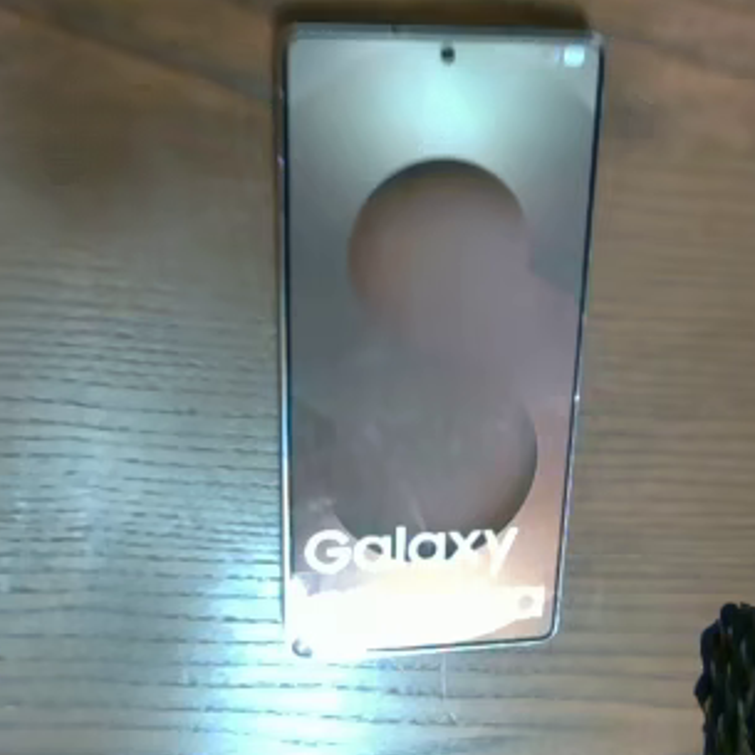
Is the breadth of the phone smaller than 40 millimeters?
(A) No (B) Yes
(A)
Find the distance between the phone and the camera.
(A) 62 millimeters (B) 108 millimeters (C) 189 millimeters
(C)
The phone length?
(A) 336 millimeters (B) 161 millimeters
(B)
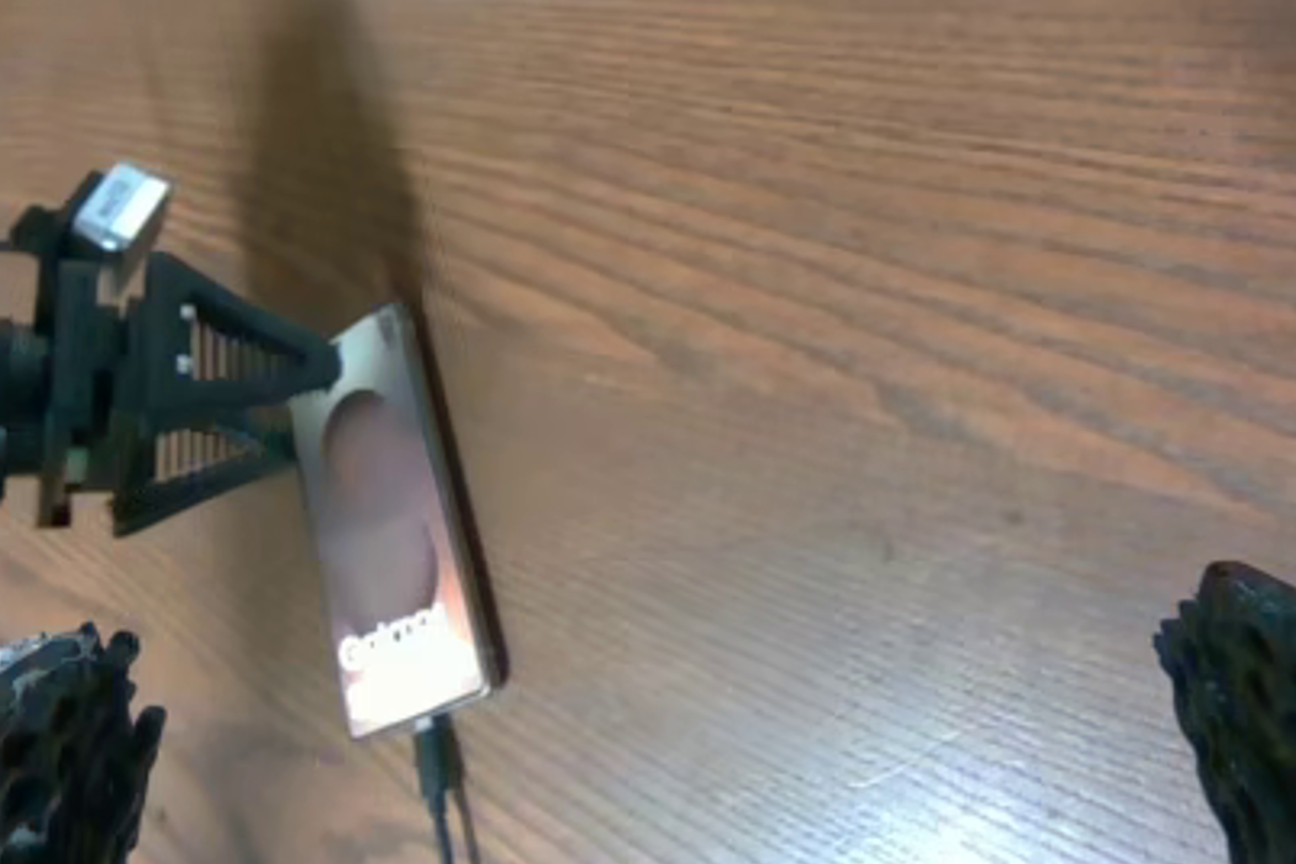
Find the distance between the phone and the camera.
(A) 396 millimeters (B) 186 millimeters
(A)
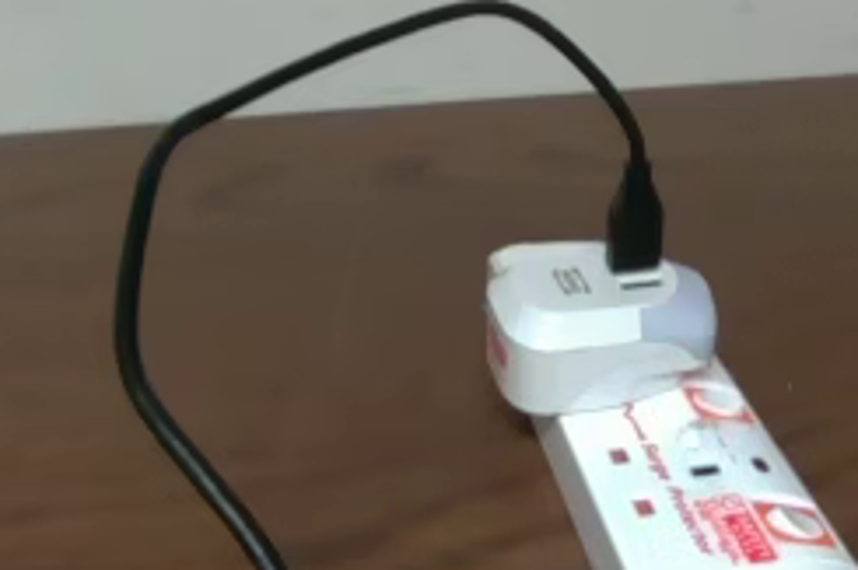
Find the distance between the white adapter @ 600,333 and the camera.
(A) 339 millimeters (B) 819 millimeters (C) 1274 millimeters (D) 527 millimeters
(A)
